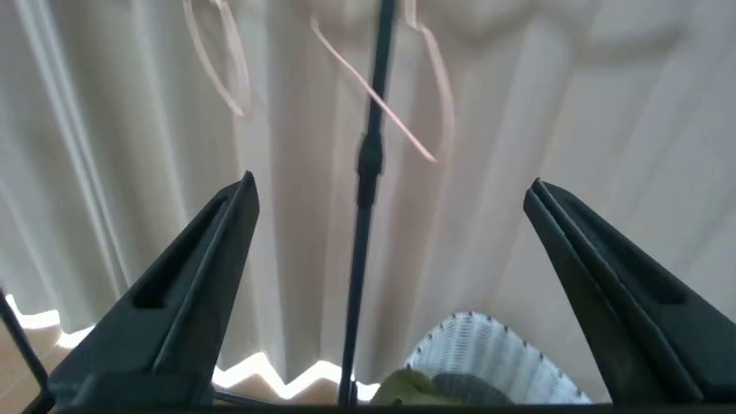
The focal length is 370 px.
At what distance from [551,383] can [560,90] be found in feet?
1.590

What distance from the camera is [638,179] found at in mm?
657

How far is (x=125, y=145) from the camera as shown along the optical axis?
0.656m

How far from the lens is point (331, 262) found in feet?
2.724

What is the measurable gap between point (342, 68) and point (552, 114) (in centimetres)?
34.8

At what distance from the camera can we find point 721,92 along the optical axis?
1.848 feet

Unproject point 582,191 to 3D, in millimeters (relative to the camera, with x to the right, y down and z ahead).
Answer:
(397, -29, 670)

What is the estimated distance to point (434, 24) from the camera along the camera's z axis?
0.536 meters

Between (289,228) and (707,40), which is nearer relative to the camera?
(707,40)

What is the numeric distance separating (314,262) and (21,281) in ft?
2.488

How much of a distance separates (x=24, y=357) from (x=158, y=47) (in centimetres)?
87.8

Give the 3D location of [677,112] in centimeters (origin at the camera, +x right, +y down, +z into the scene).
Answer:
(50.2, -15.2, 58.4)

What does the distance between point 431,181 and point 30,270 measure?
3.306 ft

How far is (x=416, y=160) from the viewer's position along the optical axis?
0.657 meters

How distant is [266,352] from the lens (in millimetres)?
1030

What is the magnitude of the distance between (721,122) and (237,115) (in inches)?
31.44

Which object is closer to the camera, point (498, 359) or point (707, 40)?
point (707, 40)

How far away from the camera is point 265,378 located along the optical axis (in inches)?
39.31

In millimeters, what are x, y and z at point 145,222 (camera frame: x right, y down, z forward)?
(-451, 32, 757)

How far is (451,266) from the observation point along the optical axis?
2.602ft

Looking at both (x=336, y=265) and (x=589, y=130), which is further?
(x=336, y=265)
